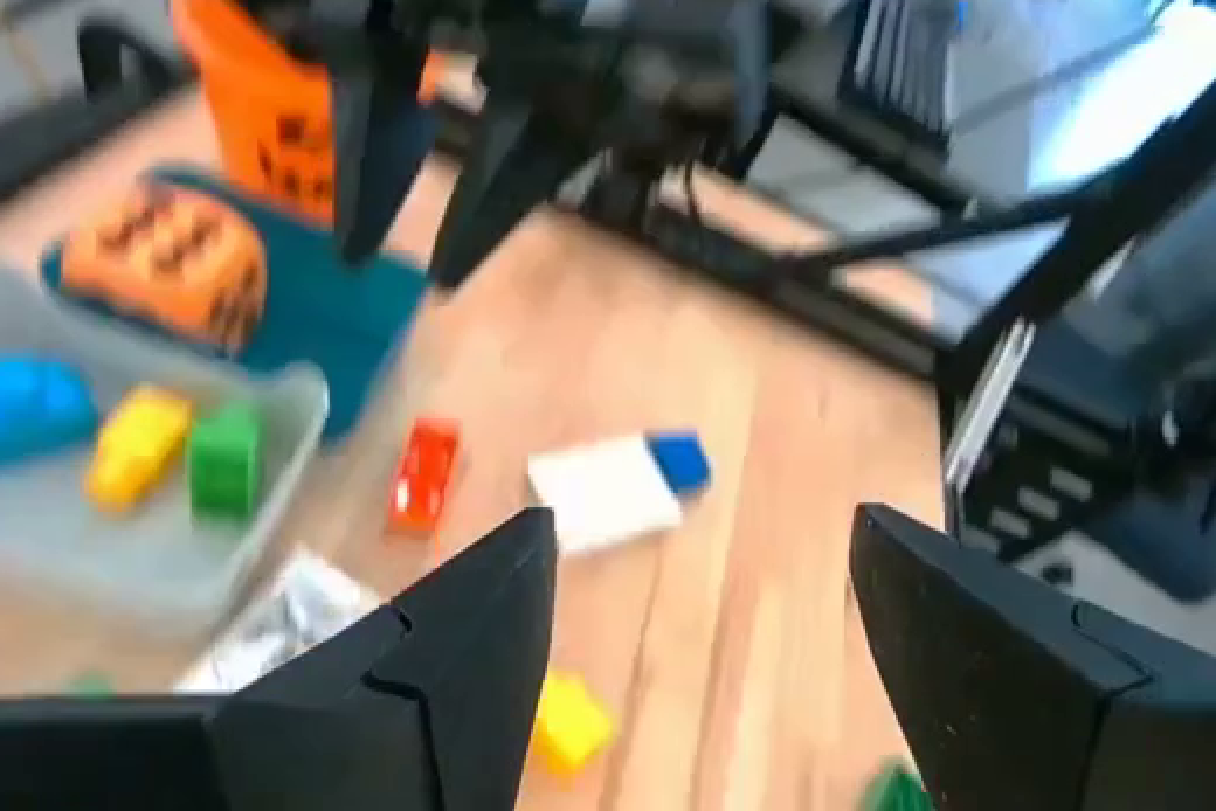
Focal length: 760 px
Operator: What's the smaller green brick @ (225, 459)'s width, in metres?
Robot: 0.035 m
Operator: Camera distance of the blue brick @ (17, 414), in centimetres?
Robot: 37.1 cm
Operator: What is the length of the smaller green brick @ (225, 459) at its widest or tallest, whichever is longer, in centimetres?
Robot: 6.2 cm
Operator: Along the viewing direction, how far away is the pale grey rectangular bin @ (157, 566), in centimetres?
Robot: 39.0 cm
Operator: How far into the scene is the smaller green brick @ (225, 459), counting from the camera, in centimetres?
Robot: 37.8 cm
